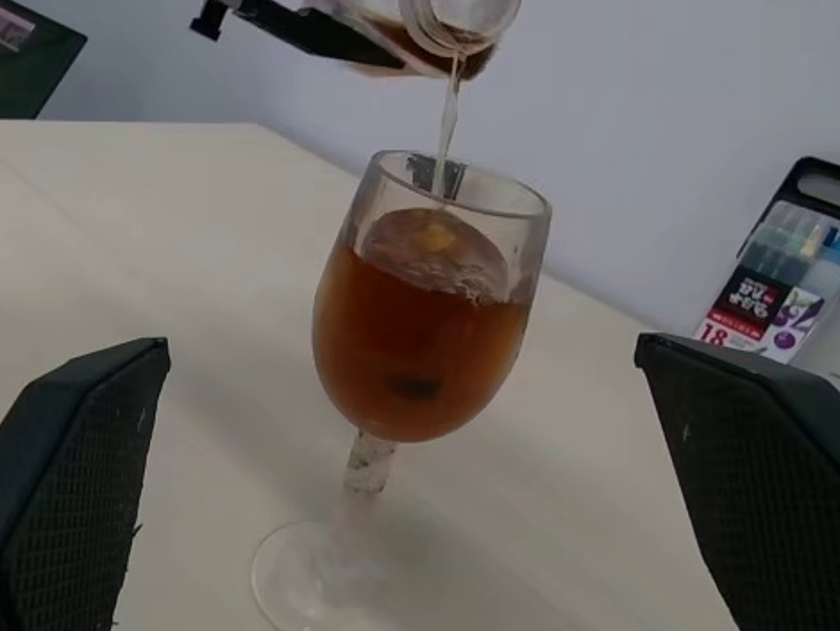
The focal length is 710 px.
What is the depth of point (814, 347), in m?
0.599
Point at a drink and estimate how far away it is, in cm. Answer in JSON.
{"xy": [420, 333], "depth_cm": 20.8}
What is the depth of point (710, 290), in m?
0.643
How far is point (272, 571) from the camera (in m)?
0.290
